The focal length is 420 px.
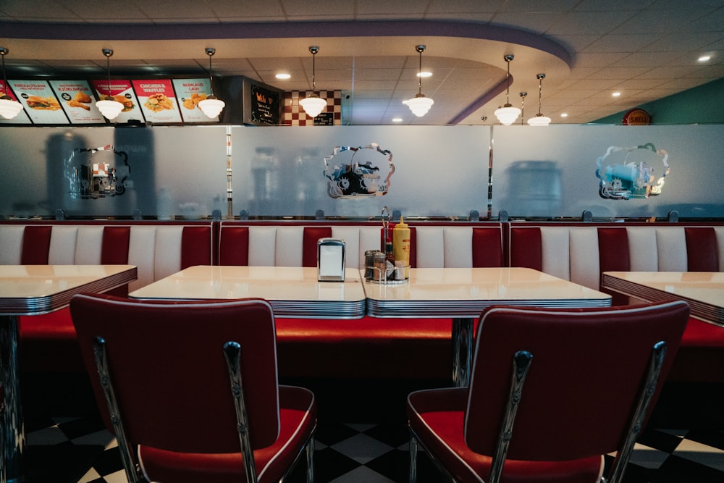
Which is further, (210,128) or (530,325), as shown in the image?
(210,128)

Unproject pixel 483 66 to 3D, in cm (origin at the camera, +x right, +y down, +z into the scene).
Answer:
(178, -255, 618)

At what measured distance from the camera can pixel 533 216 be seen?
332 cm

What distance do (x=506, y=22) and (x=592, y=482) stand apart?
4940 mm

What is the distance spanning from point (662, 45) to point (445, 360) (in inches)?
219

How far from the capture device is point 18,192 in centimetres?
353

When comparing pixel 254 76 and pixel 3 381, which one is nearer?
pixel 3 381

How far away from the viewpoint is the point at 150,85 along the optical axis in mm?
6289

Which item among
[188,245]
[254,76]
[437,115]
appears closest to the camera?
[188,245]

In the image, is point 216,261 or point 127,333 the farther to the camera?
point 216,261

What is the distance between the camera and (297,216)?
11.1 ft

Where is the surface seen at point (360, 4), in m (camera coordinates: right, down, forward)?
(-0.02, -2.46, 4.39)

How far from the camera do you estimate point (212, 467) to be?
3.44 ft

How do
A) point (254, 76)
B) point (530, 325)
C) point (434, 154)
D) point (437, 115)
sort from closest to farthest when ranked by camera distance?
point (530, 325) → point (434, 154) → point (254, 76) → point (437, 115)

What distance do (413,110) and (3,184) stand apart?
14.5 ft

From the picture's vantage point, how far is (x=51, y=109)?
658cm

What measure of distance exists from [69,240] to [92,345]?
2404 mm

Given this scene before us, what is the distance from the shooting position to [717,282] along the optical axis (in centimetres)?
187

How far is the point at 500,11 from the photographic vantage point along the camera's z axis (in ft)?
14.8

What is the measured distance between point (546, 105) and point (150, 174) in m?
7.63

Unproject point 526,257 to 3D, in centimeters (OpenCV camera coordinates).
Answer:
(110, 11, 283)

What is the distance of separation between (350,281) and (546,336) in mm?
1014

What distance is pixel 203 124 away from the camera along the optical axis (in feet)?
20.9
